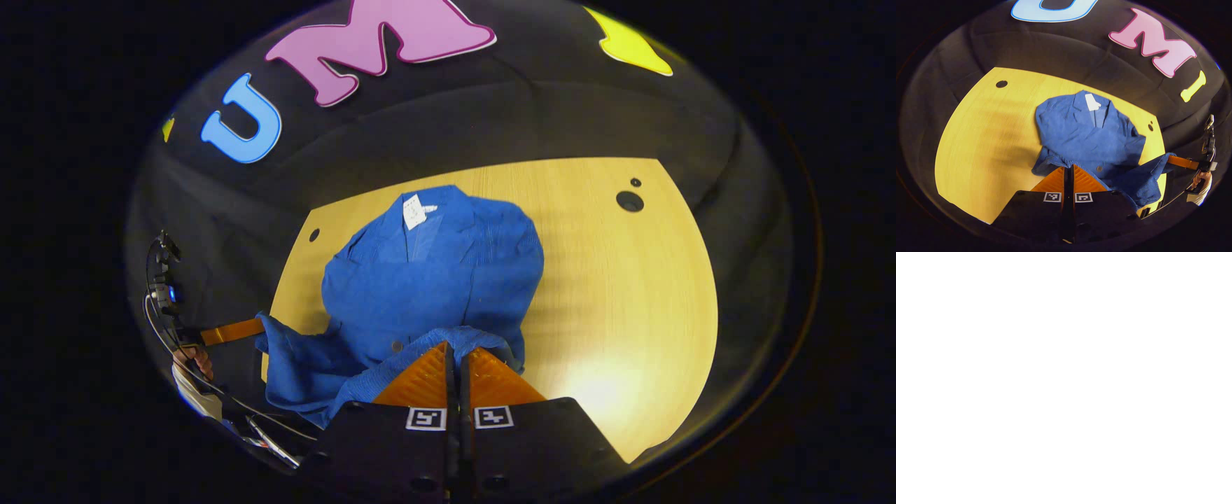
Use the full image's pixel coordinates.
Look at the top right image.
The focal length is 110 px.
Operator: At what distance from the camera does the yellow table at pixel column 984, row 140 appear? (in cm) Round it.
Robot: 31 cm
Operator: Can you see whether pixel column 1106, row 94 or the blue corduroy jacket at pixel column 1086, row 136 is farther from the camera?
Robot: pixel column 1106, row 94
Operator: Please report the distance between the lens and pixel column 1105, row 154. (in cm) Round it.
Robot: 36 cm
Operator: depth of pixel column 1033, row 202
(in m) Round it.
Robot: 0.06 m
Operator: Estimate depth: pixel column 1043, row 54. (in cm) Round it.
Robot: 38 cm
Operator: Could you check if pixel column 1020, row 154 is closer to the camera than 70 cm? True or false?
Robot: true
